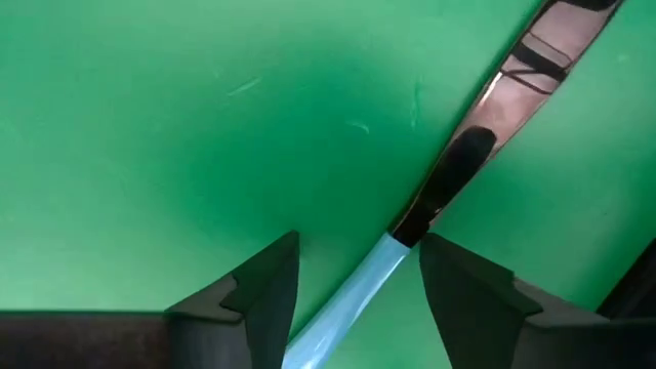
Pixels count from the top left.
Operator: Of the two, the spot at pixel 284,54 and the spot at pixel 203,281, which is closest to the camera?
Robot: the spot at pixel 284,54
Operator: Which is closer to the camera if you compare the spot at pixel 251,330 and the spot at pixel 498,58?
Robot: the spot at pixel 251,330
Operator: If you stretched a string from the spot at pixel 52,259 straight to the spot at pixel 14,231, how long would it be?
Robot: 1.4 centimetres
